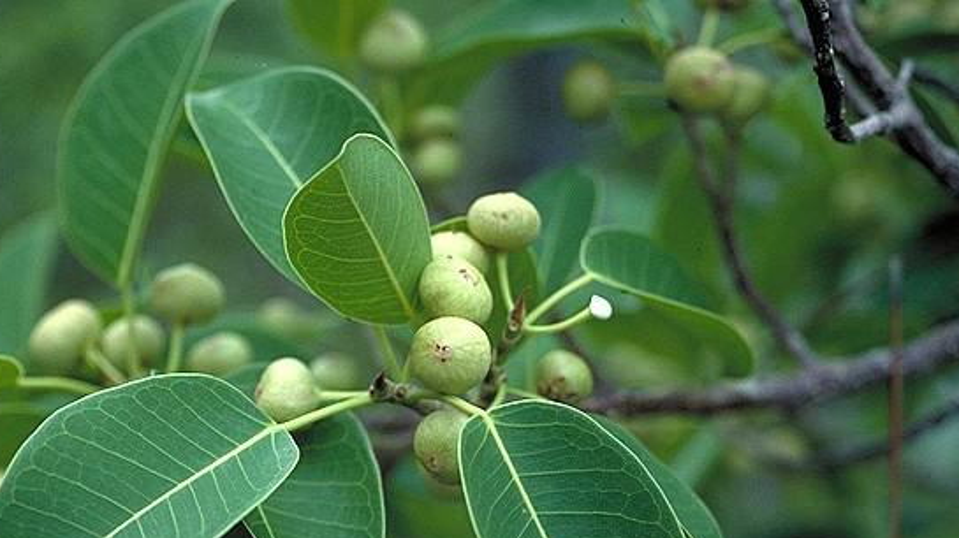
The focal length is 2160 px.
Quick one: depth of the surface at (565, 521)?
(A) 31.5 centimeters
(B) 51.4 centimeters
A
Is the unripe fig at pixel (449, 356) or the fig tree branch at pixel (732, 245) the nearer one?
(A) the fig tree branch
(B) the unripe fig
B
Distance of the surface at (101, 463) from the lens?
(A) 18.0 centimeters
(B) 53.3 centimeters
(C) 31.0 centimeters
C
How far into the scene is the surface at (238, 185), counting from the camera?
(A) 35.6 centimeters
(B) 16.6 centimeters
A
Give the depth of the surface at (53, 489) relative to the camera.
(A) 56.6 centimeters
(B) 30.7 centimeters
B
